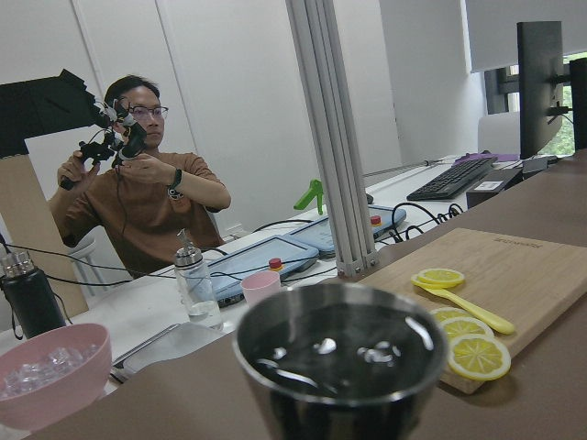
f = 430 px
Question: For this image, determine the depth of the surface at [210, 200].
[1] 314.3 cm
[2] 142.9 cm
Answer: [2] 142.9 cm

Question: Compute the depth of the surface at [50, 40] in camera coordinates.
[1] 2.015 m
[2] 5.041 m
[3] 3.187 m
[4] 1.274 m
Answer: [1] 2.015 m

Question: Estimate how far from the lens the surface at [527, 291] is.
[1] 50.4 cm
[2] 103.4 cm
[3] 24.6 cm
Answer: [1] 50.4 cm

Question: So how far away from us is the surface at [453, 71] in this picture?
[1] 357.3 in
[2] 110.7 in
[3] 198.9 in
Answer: [2] 110.7 in

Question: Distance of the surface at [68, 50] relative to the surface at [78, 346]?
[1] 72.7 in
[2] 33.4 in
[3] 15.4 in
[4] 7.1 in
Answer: [1] 72.7 in

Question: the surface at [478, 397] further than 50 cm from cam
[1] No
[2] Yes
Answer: [1] No

